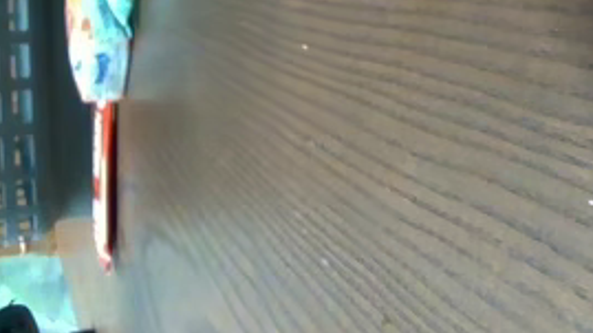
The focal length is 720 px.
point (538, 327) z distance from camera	11.8 centimeters.
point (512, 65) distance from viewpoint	11.7 centimeters.
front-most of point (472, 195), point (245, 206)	Point (472, 195).
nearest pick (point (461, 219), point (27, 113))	Point (461, 219).
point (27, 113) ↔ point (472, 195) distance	53.6 centimeters.
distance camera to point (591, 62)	10.1 centimeters.
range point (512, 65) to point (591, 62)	1.8 centimeters.
